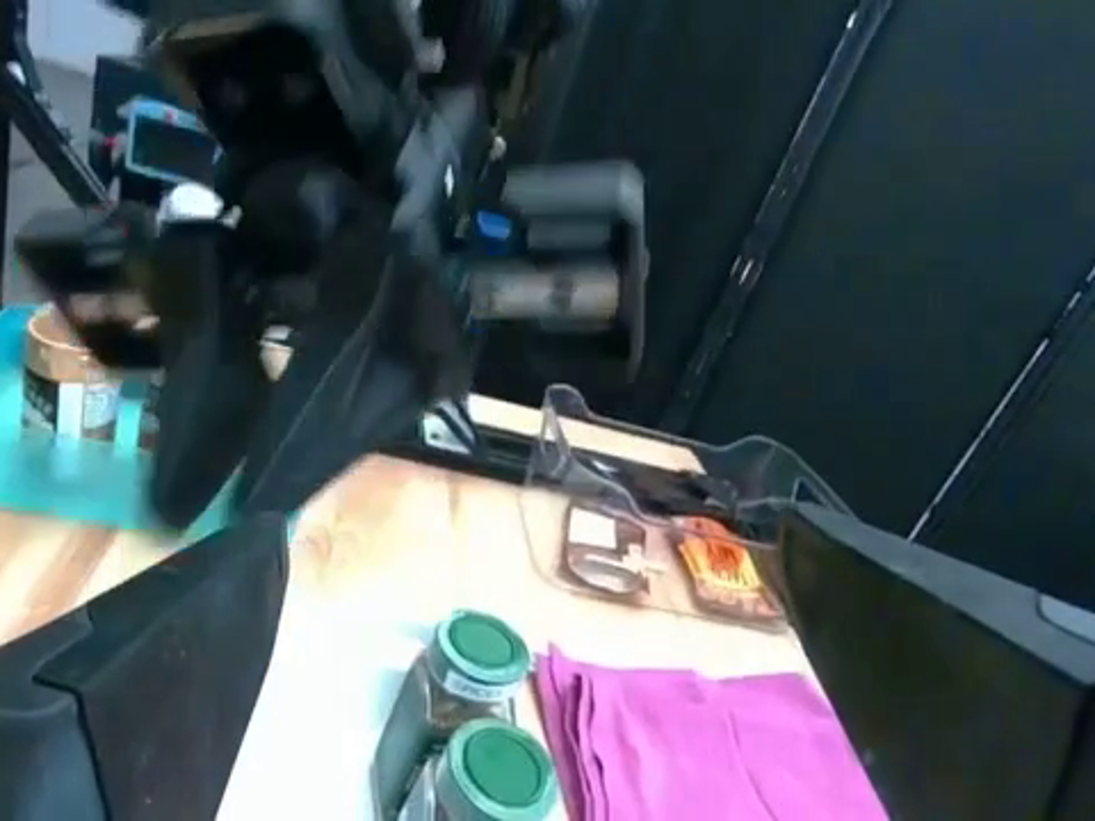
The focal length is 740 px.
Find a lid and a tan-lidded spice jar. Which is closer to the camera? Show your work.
Lid: pixel (500, 787), depth ≈ 26.3 cm
Tan-lidded spice jar: pixel (74, 388), depth ≈ 46.3 cm
Compare the depths: 26.3 < 46.3
Closer: lid
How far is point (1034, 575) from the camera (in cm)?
148.8
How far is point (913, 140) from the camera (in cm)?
118.3
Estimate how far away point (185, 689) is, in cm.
7.6
